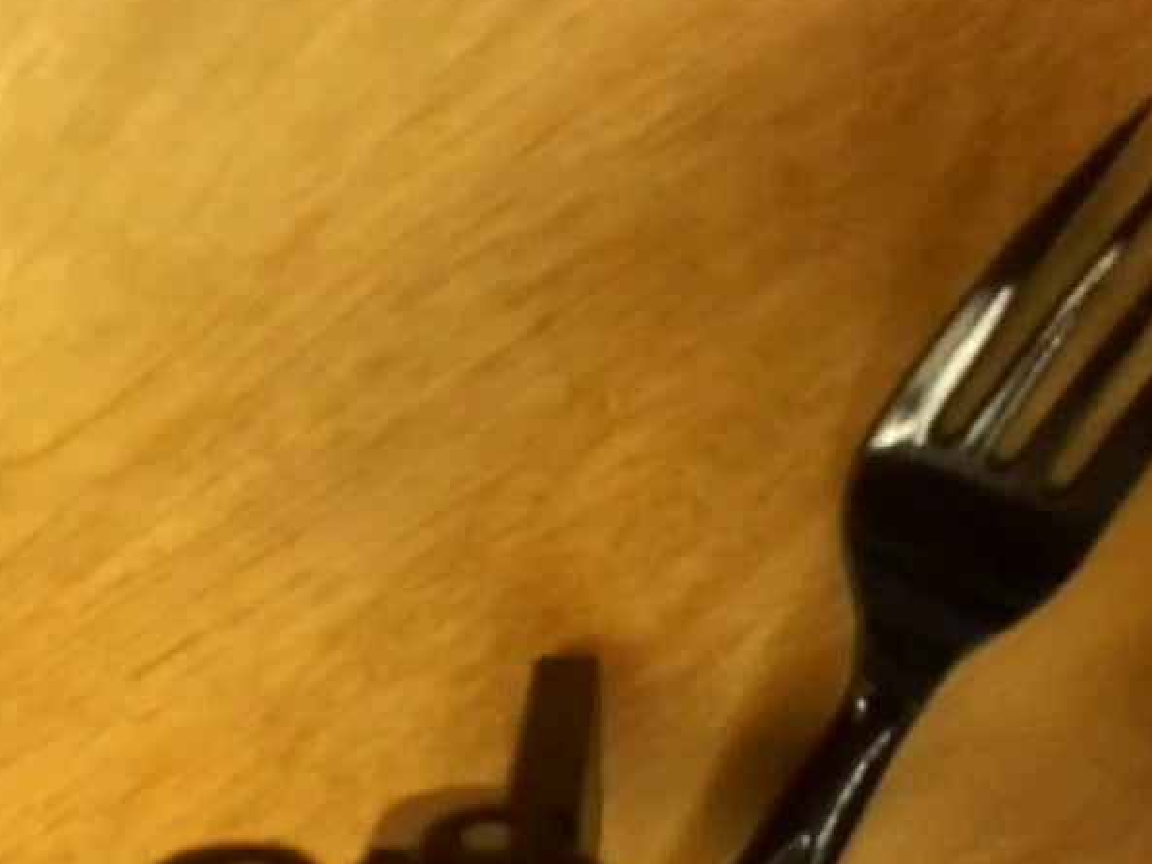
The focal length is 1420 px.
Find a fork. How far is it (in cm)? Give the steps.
Location: (969, 525)
Endpoints: (865, 444), (1065, 583)
Size in pixels = √((1065 - 865)² + (583 - 444)²) = 244 px
True size ≈ 2.7 cm
Distance from the camera = focal length × true size / size in pixels = 1420 × 2.7 / 244 = 15.7 cm
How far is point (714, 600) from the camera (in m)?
0.162
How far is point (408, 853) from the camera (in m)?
0.119
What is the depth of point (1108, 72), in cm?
14.7
